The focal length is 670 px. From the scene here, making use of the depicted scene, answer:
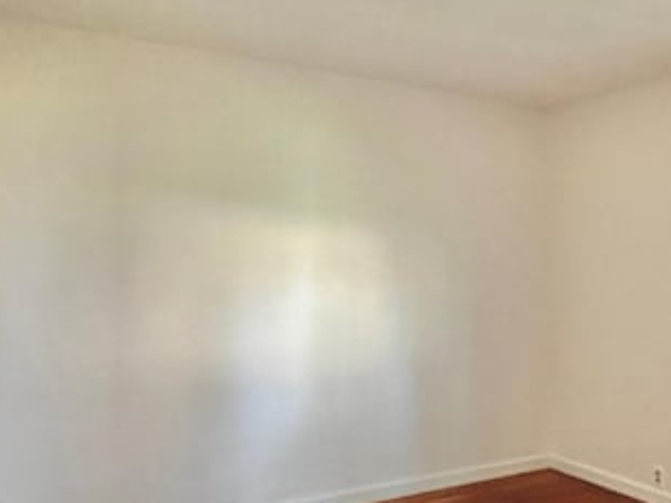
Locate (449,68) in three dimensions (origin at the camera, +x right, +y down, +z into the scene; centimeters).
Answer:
(66, -105, 378)

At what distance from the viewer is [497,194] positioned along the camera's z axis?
443cm

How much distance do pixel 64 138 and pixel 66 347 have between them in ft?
3.20

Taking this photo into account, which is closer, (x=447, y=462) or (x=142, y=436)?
(x=142, y=436)

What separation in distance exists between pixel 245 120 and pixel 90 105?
0.79m

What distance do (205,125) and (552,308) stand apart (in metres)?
2.67

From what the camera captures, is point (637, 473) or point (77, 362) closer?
point (77, 362)

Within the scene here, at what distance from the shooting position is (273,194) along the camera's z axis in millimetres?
3662

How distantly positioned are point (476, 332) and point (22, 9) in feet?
10.2

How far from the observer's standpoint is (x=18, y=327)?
3.06m

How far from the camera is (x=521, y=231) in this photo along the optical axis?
4.53 metres

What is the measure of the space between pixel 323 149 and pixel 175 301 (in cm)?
120

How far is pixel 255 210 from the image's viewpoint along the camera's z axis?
11.8 feet

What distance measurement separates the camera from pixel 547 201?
4.62 m

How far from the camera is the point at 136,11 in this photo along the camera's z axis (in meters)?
2.99

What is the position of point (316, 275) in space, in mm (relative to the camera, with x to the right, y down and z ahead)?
(-99, 133, 3780)

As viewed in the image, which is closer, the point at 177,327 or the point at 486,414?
the point at 177,327

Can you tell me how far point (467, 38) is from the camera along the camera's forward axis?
10.8ft

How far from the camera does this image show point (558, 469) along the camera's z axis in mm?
4512

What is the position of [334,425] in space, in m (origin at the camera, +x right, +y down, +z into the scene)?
(0.00, 0.99, 3.83)

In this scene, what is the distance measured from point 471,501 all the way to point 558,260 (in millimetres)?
1712
